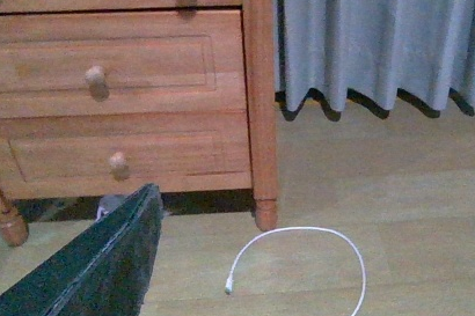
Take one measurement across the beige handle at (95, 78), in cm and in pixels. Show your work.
Actual span ≈ 4.4 cm
Edges: (92, 67), (103, 99)
Span in pixels = sqrt((103 - 92)^2 + (99 - 67)^2) = 34 px
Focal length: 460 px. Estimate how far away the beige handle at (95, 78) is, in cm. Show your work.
Distance = focal length * actual span / span in pixels = 460 * 4.4 / 34 = 59.5 cm
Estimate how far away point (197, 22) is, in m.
0.574
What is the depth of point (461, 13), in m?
0.944
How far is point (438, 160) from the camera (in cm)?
102.6
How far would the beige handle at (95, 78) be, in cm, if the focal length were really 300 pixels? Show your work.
Distance = focal length * actual span / span in pixels = 300 * 4.4 / 34 = 38.8 cm
